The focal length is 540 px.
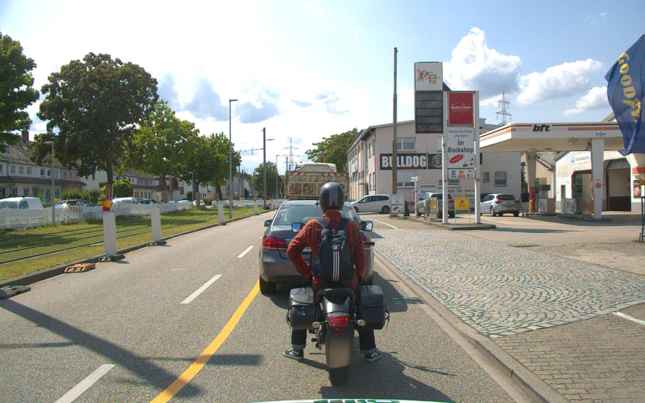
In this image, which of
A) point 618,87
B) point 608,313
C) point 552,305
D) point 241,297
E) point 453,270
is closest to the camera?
point 608,313

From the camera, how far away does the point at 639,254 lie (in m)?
12.8

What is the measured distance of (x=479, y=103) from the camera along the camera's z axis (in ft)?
84.0

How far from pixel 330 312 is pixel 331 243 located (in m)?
0.55

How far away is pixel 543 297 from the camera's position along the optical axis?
793cm

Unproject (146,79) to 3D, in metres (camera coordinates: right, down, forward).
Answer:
(-14.39, -9.01, 43.13)

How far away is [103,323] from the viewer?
677 cm

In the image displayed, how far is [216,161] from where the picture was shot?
7427 centimetres

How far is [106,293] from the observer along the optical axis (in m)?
9.18

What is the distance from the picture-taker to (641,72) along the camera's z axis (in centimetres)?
1656

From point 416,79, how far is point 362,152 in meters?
37.9

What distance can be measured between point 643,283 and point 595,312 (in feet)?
8.29

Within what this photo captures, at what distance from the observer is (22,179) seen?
62168 millimetres

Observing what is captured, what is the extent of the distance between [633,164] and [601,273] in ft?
109

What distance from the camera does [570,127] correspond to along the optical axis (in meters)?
28.7

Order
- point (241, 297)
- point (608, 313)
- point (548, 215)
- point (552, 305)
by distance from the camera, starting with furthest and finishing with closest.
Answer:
point (548, 215) → point (241, 297) → point (552, 305) → point (608, 313)

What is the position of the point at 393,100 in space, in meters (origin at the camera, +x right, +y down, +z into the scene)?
(4.45, -6.31, 36.84)

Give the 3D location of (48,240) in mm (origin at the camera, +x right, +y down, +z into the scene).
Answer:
(-11130, 1609, 21608)

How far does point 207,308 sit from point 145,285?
8.90 feet

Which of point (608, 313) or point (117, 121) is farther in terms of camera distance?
point (117, 121)

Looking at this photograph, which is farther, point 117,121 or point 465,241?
point 117,121

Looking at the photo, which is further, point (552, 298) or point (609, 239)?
point (609, 239)

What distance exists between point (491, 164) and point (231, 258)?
50.9m
